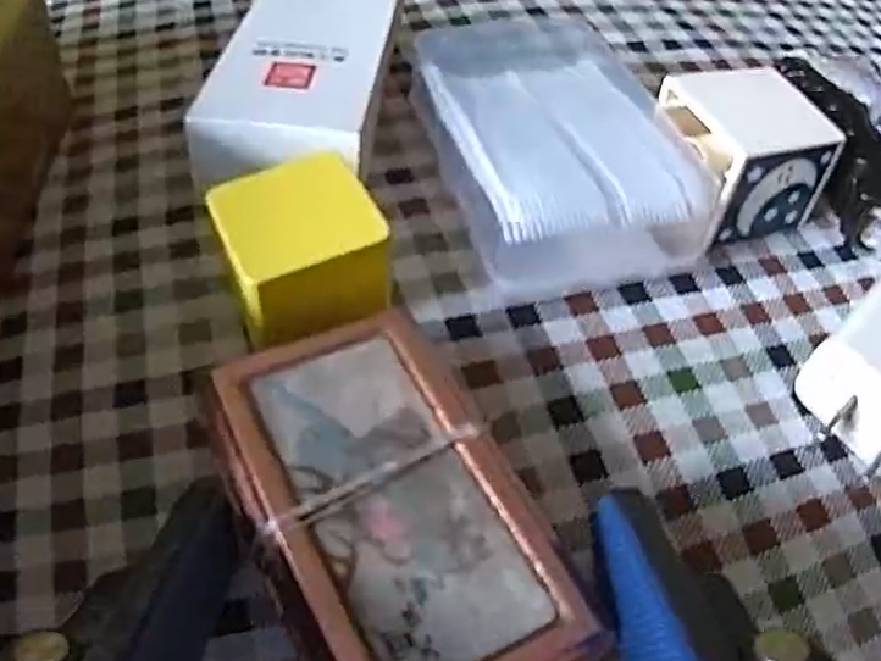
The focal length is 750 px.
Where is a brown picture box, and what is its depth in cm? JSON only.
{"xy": [428, 595], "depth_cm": 10.1}
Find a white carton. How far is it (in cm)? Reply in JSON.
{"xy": [293, 88], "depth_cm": 16.4}
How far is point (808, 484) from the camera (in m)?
0.132
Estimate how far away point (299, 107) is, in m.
0.159
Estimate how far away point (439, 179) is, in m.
0.183
